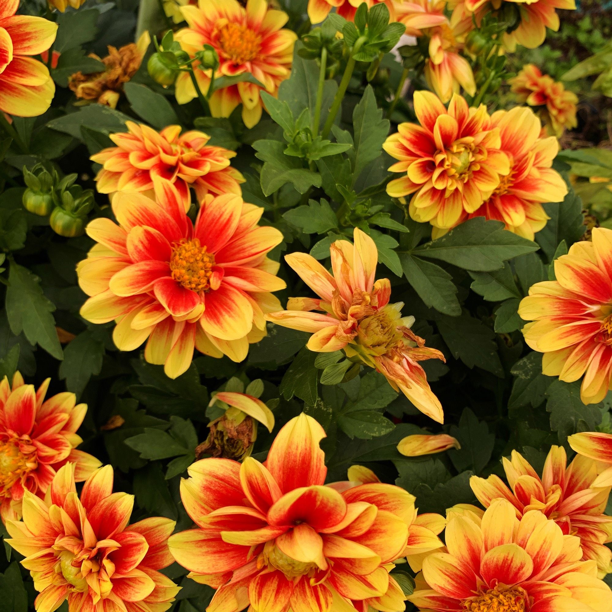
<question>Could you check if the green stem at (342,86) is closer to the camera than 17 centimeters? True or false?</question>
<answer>False.</answer>
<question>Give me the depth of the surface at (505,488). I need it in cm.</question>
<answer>32.1 centimeters.</answer>
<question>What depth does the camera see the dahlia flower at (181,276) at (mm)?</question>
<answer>330 millimeters.</answer>
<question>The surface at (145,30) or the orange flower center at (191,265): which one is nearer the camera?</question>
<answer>The orange flower center at (191,265).</answer>
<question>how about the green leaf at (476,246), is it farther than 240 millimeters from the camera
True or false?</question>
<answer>True.</answer>
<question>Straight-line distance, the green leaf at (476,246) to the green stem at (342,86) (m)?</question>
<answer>0.089 meters.</answer>
